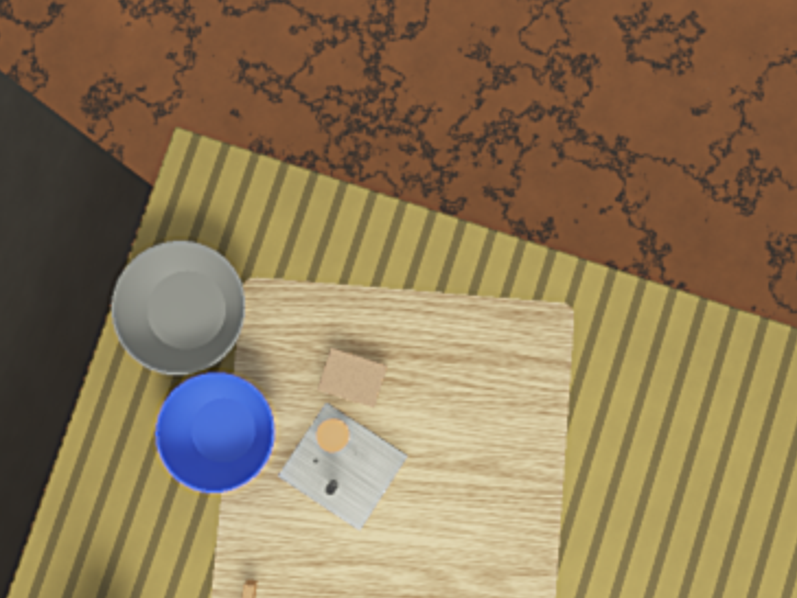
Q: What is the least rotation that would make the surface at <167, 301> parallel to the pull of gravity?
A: 90 deg.
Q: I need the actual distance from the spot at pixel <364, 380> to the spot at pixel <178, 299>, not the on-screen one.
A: 8.3in.
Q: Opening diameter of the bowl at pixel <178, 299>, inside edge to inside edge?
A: 5.1in.
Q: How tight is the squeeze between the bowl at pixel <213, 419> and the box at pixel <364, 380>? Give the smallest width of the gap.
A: 2.0in.
